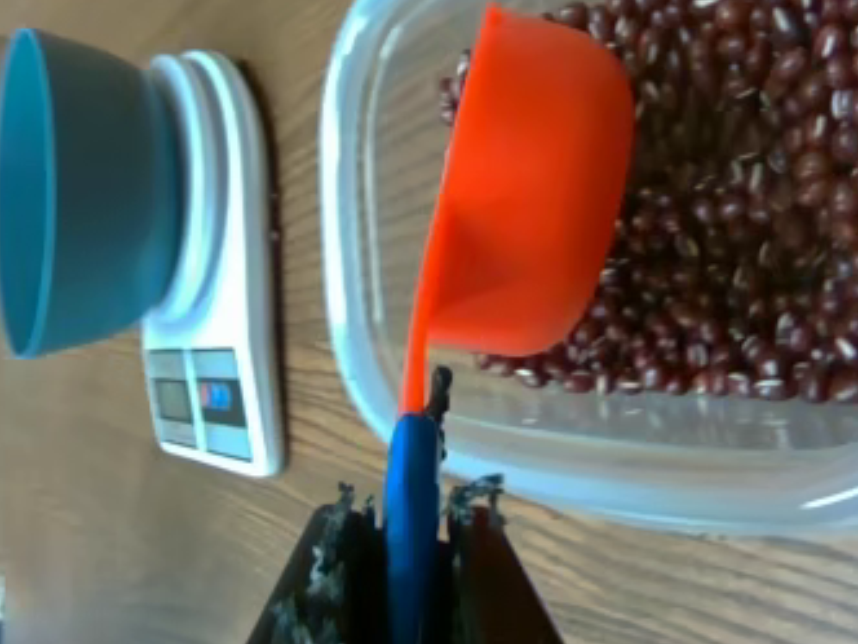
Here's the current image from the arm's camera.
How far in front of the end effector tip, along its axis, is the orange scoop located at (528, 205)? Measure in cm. 5.5 cm.
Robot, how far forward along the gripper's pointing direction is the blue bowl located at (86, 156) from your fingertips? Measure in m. 0.273 m.
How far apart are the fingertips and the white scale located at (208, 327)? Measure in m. 0.347 m.
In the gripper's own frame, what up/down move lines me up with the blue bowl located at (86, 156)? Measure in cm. Down: 4.6 cm.
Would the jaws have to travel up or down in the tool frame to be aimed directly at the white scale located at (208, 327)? Down.
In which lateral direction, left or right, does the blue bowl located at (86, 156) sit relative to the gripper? Left.
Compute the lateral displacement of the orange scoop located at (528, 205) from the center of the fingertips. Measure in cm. Right: 1.5 cm.
